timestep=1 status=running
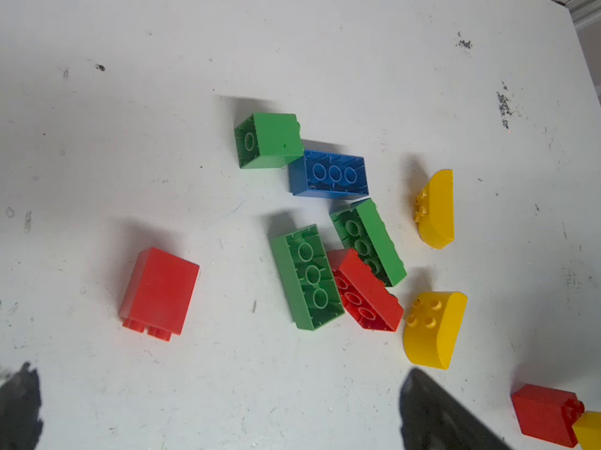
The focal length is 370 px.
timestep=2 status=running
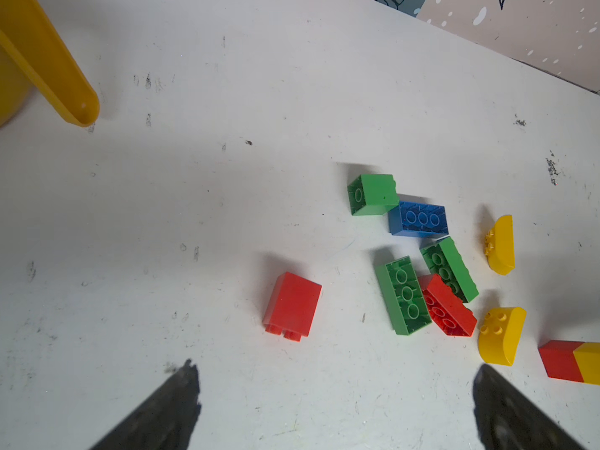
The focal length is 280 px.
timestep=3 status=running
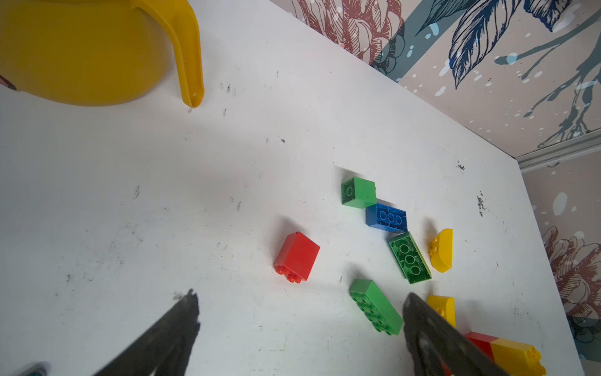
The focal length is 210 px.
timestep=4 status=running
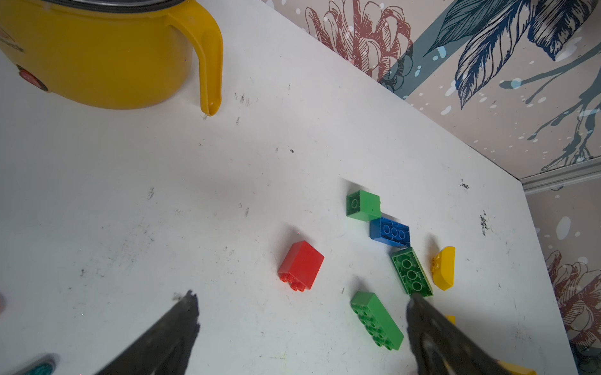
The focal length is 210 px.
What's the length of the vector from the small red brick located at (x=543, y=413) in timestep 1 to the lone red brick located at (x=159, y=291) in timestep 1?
Looks like 36.8 centimetres.
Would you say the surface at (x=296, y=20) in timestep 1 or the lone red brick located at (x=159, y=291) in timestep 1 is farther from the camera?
My answer is the surface at (x=296, y=20) in timestep 1.
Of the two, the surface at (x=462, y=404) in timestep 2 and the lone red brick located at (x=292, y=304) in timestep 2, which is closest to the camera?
The nearer one is the lone red brick located at (x=292, y=304) in timestep 2.
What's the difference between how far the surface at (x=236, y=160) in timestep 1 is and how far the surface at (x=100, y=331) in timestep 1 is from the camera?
7.4 centimetres more distance.
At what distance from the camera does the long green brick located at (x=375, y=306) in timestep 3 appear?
Around 25.1 centimetres.
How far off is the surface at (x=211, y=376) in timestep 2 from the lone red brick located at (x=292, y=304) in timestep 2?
~7.6 centimetres
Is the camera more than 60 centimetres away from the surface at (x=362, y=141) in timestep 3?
no
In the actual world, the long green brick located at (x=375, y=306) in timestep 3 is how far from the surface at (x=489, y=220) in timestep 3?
43.2 centimetres or so.
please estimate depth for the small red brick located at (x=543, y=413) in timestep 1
Estimated at 40.5 centimetres.
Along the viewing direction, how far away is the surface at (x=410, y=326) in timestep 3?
Maybe 9.0 centimetres.
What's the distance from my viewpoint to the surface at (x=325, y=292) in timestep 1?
Approximately 28.4 centimetres.
